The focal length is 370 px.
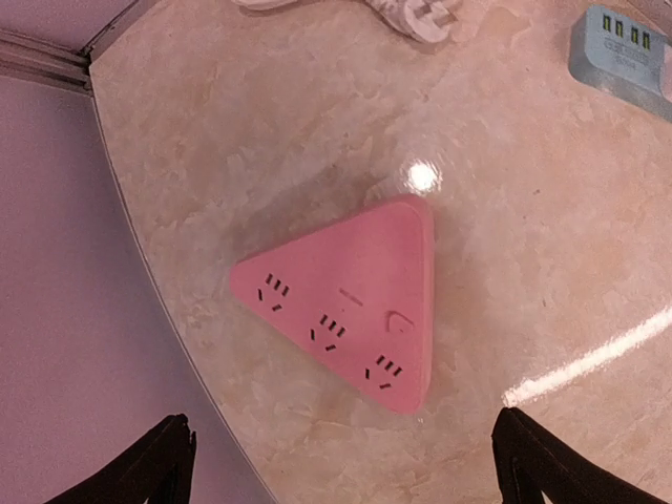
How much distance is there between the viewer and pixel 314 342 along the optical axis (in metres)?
0.229

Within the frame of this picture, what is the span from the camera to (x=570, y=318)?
0.215 metres

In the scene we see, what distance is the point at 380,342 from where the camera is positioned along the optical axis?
0.697 ft

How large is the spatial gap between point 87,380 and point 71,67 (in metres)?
0.324

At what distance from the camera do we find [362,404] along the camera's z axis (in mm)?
259

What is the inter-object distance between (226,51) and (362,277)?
0.205m

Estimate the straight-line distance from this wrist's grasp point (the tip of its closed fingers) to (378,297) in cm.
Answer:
11.6

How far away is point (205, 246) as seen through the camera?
27.6 cm

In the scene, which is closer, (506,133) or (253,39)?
(506,133)

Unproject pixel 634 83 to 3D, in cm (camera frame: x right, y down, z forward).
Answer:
(18.3, -10.4, 15.9)

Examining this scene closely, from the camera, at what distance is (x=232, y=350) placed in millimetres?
281

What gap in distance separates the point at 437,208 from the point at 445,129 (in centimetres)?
5.2

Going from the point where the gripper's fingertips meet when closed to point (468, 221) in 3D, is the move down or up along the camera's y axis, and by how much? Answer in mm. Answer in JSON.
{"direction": "up", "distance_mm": 71}

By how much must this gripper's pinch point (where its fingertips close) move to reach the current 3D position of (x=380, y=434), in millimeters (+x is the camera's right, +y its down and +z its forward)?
(32, 87, 164)

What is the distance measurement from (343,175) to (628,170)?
0.199 m

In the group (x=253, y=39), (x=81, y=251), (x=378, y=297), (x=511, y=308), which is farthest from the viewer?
(x=81, y=251)

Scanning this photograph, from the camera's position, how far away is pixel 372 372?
22.0 centimetres

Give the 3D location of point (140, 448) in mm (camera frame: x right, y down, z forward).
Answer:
(-47, 47, 71)

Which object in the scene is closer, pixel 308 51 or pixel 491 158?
pixel 491 158

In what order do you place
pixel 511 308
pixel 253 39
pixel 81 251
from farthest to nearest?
pixel 81 251 → pixel 253 39 → pixel 511 308

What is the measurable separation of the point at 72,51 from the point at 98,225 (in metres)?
0.209

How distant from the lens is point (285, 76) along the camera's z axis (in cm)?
24.4

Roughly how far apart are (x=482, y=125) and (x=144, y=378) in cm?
33.7

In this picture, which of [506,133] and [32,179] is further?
[32,179]

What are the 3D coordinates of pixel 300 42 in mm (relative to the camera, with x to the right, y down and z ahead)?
(-26, -152, 238)

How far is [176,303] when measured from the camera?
11.43 inches

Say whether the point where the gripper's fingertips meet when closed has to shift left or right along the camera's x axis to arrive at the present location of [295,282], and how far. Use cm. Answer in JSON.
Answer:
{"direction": "left", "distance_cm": 2.6}
